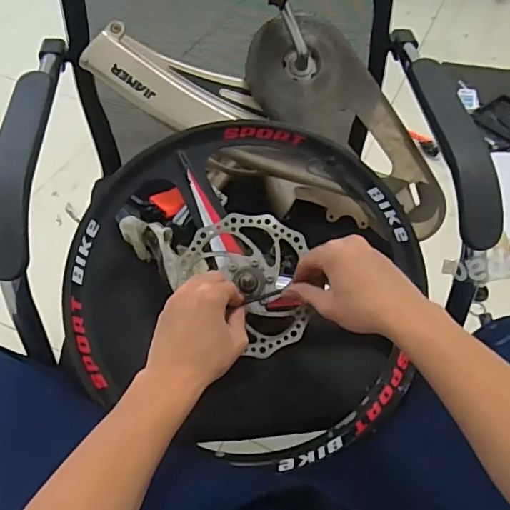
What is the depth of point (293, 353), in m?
0.538
